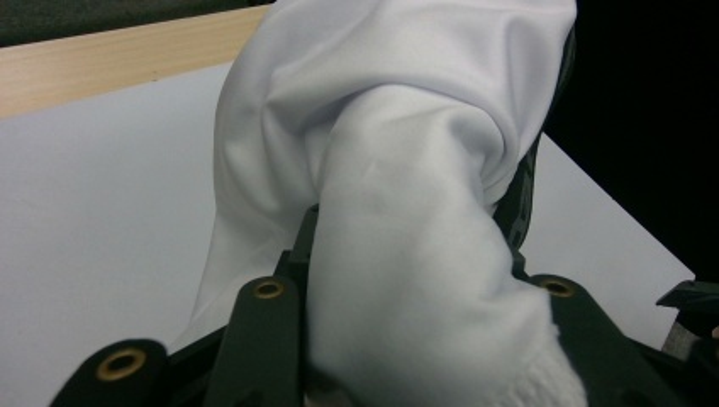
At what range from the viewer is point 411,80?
0.092 m

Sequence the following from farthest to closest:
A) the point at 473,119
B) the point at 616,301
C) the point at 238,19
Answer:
the point at 238,19, the point at 616,301, the point at 473,119

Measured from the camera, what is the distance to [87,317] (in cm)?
23.6

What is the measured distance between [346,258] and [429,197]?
0.021 metres

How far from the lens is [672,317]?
397 millimetres

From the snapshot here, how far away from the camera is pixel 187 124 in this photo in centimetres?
32.8

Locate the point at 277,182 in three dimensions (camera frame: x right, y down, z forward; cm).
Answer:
(-2.8, -0.7, 12.3)

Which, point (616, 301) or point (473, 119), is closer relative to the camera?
point (473, 119)

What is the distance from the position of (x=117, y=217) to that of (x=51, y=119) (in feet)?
0.342

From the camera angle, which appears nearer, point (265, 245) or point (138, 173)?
point (265, 245)

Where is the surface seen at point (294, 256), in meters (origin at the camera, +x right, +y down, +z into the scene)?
(-0.016, 0.013, 0.087)

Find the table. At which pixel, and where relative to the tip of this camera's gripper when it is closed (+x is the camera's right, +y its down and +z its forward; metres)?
[92,194], offset (-0.210, -0.015, 0.160)

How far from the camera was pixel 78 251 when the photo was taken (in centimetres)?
25.2

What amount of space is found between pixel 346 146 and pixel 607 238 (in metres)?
0.454

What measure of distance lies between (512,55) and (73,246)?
293mm

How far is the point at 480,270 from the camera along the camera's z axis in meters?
0.065

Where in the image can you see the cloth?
(407, 211)

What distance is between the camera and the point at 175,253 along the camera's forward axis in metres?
0.272

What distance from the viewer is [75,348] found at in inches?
8.90
